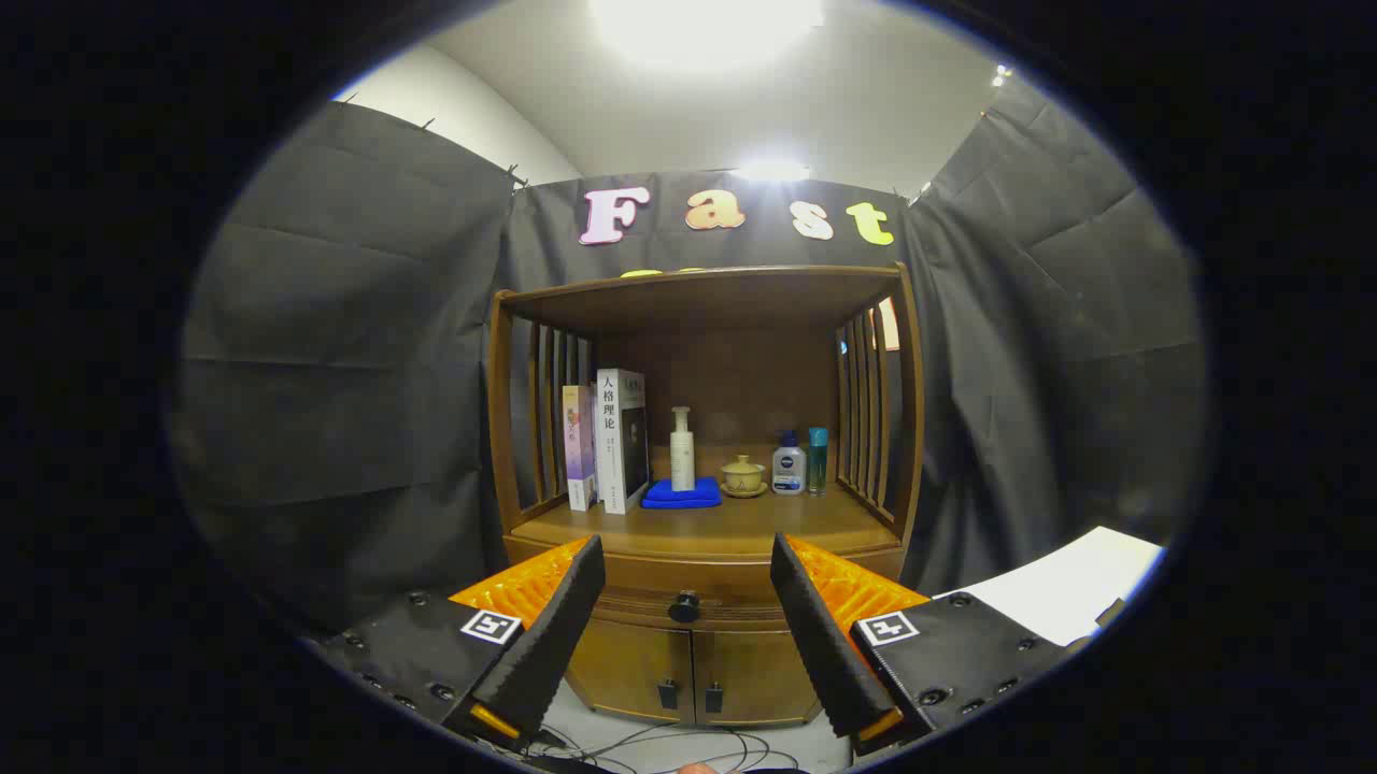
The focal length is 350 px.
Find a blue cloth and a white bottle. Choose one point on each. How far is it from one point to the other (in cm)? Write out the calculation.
Blue cloth: pixel (705, 496), depth ≈ 58.3 cm
White bottle: pixel (681, 439), depth ≈ 63.6 cm
Difference across the image ≈ 11.5 cm
Depth difference = 63.6 - 58.3 = 5.3 cm
Total distance = √(difference across the image² + depth difference²) = √(11.5² + 5.3²) = 12.7 cm
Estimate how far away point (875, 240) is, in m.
1.279
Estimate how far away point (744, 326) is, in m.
0.686
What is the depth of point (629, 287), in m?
0.425
